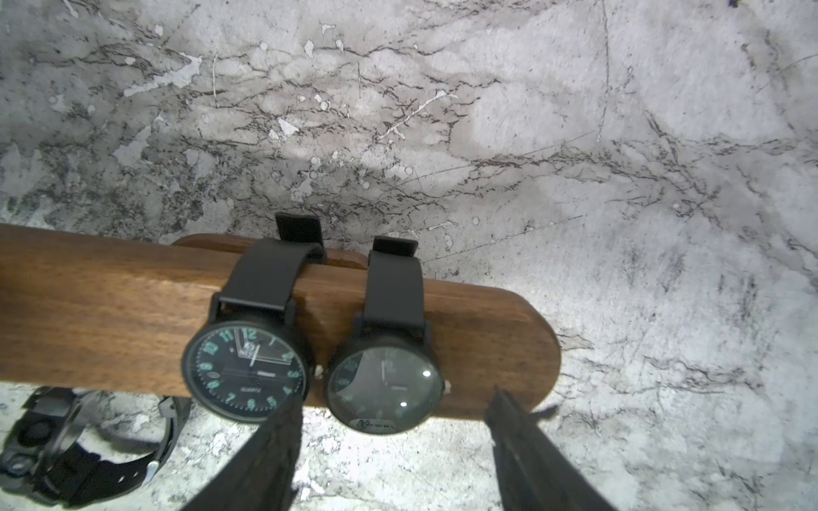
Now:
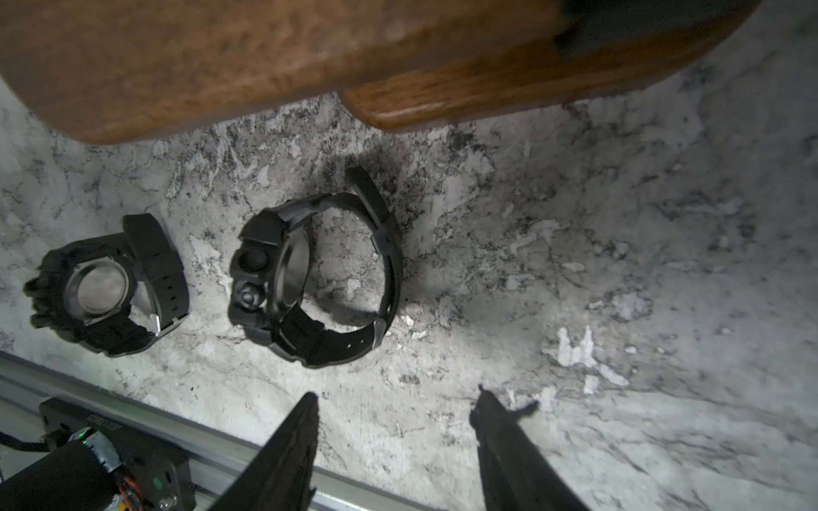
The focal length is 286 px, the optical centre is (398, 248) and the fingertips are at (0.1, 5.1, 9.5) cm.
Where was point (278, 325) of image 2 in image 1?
[45, 473]
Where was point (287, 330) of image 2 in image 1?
[54, 475]
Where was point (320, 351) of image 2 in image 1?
[87, 488]
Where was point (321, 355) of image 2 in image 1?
[87, 492]
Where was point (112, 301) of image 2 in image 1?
out of view
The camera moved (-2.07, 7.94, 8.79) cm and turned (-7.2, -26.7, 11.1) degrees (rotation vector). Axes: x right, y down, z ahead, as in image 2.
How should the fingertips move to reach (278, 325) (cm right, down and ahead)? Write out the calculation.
In image 1: (45, 473)
Lens distortion: small, but non-square pixels can throw off triangulation
Depth ≈ 12.0 cm
Right of the camera ≈ -5.0 cm
Down from the camera ≈ 3.0 cm
Offset = (right, down, depth) - fingertips = (-5.0, 3.0, 12.0) - (0.1, 5.1, 9.5) = (-5.1, -2.1, 2.5) cm
Between the fingers? no
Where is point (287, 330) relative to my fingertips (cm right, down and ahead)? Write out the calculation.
In image 1: (54, 475)
Lens distortion: small, but non-square pixels can throw off triangulation
Depth ≈ 12.8 cm
Right of the camera ≈ -5.0 cm
Down from the camera ≈ 3.4 cm
Offset = (right, down, depth) - fingertips = (-5.0, 3.4, 12.8) - (0.1, 5.1, 9.5) = (-5.1, -1.7, 3.3) cm
Between the fingers? no
